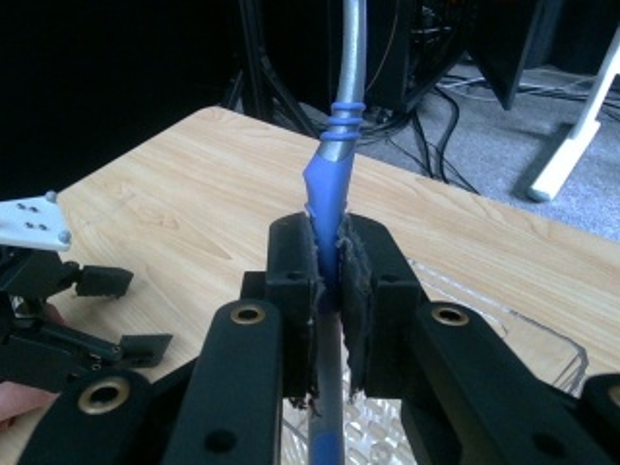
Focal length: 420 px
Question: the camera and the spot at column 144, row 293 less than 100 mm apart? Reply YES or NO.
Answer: NO.

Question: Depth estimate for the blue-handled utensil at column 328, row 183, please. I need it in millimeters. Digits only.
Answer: 99

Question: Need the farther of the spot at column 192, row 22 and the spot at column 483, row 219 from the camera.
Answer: spot at column 192, row 22

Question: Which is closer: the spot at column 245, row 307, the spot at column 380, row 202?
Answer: spot at column 245, row 307

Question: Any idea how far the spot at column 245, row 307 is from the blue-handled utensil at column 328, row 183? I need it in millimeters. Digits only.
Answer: 39

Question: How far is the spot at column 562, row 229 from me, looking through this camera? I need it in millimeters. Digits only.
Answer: 372

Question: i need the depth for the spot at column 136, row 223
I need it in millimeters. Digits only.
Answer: 412

